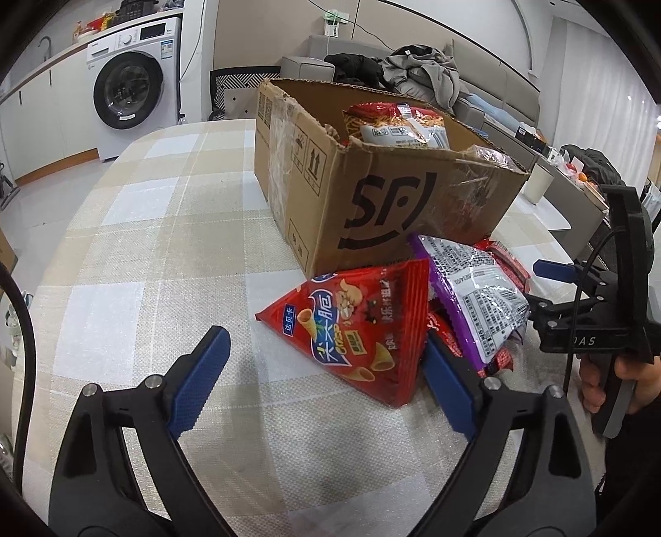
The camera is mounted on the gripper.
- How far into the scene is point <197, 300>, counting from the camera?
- Roughly 19.3 cm.
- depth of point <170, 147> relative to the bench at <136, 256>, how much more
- Roughly 18.0 cm.
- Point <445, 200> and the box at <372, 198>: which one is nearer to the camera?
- The box at <372, 198>.
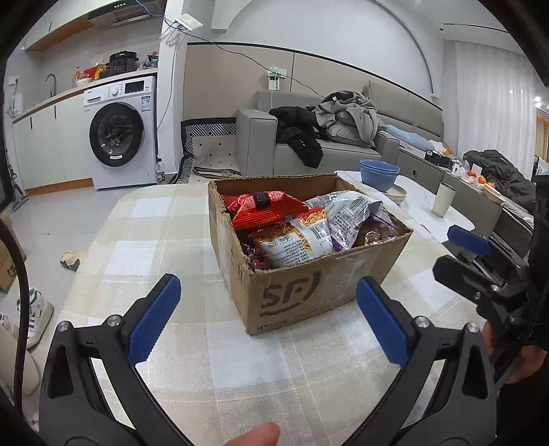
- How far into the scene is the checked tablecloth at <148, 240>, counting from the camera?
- Roughly 36.7 cm.
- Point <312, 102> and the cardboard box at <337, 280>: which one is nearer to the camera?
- The cardboard box at <337, 280>.
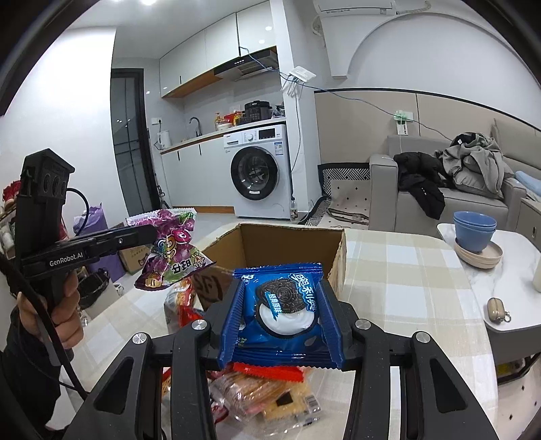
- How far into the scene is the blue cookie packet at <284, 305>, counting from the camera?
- Roughly 10.0 cm.
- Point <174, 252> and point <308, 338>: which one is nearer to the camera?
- Point <308, 338>.
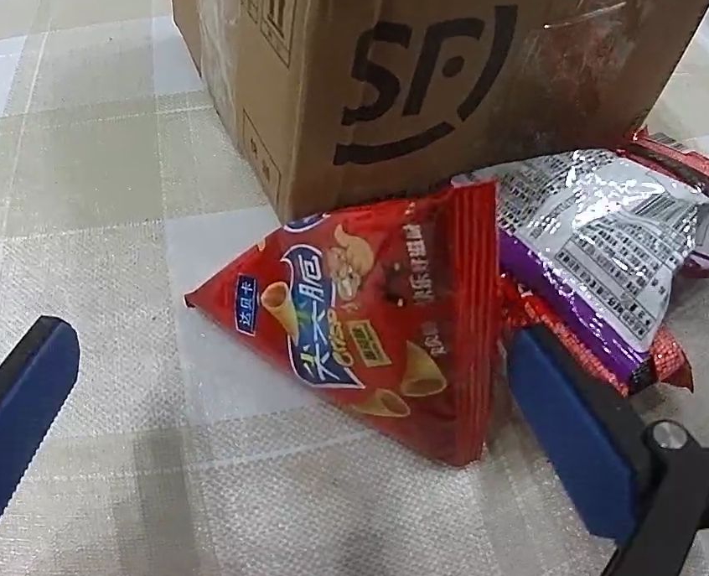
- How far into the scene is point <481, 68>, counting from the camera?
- Roughly 18.2 cm.
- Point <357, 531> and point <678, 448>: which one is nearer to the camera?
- Point <678, 448>.
